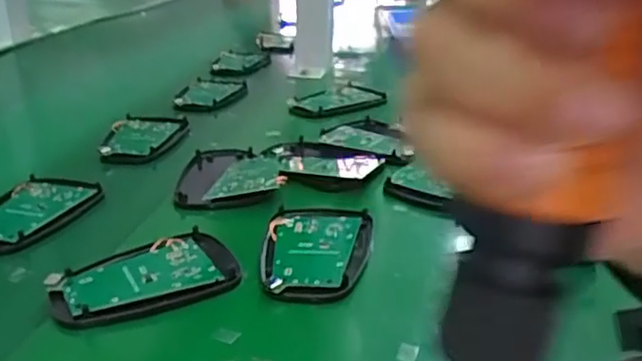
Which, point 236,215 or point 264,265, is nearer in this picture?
point 264,265

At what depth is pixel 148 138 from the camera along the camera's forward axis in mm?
548

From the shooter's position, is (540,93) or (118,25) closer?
(540,93)

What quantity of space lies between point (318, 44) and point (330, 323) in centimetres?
52.5

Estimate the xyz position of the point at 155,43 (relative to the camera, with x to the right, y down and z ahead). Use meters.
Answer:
(-0.286, -0.237, 1.085)

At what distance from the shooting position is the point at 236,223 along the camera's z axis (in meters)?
0.43

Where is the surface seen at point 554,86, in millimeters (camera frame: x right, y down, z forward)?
(41, -16, 110)

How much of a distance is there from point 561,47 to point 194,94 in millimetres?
584

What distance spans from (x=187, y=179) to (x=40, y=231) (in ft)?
0.42

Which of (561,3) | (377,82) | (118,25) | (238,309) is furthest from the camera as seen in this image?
(118,25)

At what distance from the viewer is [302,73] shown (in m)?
0.74

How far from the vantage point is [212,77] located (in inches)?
29.20

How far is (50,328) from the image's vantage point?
311mm

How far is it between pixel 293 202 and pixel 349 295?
0.356ft

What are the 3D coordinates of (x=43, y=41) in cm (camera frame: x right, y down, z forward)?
(-40.7, -20.4, 92.3)

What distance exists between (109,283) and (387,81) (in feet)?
1.85

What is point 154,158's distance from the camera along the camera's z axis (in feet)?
1.71

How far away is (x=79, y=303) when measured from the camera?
0.32 meters

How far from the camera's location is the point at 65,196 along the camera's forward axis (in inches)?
17.35

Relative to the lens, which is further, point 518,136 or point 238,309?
point 238,309

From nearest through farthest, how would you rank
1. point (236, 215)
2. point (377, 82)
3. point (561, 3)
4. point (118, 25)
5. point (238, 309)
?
point (561, 3) → point (238, 309) → point (236, 215) → point (377, 82) → point (118, 25)

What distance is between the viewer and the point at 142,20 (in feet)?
3.62

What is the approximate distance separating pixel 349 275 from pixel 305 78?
1.428ft
